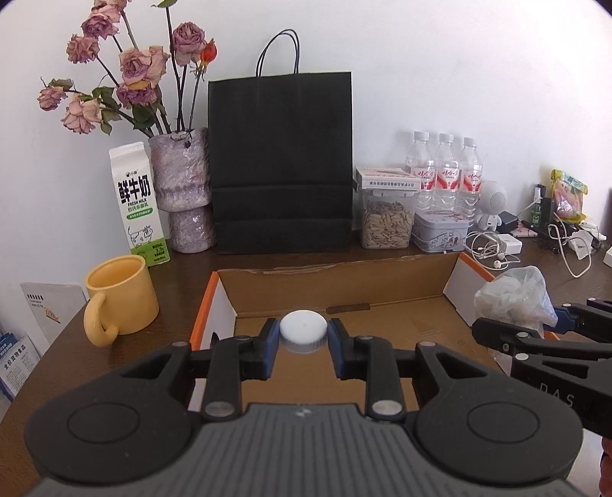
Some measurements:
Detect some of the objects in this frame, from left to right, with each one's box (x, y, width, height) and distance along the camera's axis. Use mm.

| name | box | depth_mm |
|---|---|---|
| dried pink rose | [62, 94, 40, 40] | 308 |
| yellow mug | [83, 255, 76, 92] | 300 |
| milk carton | [109, 142, 61, 124] | 413 |
| dried pink rose | [117, 84, 40, 25] | 328 |
| dried pink rose | [119, 46, 51, 43] | 295 |
| flower vase | [149, 128, 67, 125] | 451 |
| dried pink rose | [172, 22, 34, 45] | 306 |
| open cardboard box | [190, 253, 307, 158] | 374 |
| black paper bag | [208, 30, 145, 223] | 461 |
| clear plastic food container | [357, 168, 64, 81] | 477 |
| plastic water bottle | [405, 131, 31, 81] | 546 |
| plastic water bottle | [433, 133, 27, 78] | 538 |
| plastic water bottle | [457, 137, 26, 88] | 532 |

